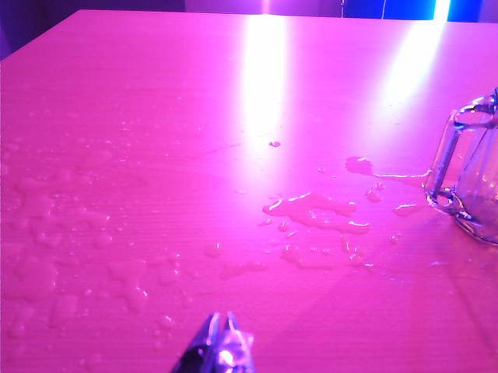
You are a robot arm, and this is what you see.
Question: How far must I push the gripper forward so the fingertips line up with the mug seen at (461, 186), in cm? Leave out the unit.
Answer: 18.1

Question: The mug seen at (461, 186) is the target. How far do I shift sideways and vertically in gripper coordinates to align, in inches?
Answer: 6.6 right, 2.2 down

